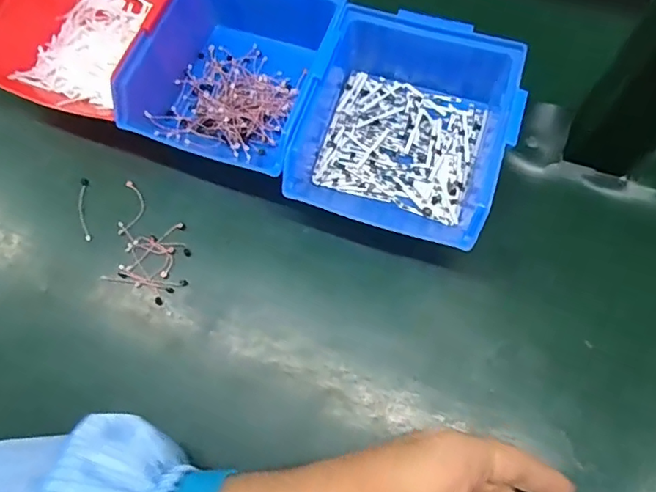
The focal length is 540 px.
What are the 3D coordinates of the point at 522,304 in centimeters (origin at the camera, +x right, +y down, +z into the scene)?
(12.5, 3.7, 35.2)

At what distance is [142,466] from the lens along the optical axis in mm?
253

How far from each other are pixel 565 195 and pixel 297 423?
0.234 m

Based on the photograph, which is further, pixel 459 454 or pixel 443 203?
pixel 443 203

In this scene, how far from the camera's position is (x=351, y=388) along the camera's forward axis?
331mm

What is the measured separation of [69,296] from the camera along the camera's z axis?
354mm

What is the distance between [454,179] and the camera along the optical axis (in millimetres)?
370

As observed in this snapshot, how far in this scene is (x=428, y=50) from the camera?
0.366m

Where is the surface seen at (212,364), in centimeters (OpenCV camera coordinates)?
(-7.1, 7.3, 33.4)

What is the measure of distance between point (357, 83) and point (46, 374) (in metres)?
0.292

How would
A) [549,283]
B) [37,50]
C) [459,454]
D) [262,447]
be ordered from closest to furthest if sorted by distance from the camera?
[459,454], [262,447], [549,283], [37,50]

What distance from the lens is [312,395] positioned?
12.95 inches

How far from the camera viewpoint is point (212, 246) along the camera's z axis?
35.9 cm

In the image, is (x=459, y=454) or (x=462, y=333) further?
(x=462, y=333)

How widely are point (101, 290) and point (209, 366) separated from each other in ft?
0.302

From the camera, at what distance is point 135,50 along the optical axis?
1.113 feet

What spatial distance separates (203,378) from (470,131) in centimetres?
24.6

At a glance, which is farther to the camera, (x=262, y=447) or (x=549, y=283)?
(x=549, y=283)

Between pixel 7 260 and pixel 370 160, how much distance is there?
26.2 cm

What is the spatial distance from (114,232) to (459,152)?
24.6 cm

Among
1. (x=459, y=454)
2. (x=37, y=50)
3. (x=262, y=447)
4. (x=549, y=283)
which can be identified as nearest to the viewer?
(x=459, y=454)

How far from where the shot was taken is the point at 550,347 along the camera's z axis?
0.341 m

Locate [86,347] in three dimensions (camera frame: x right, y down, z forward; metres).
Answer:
(-0.154, 0.065, 0.341)
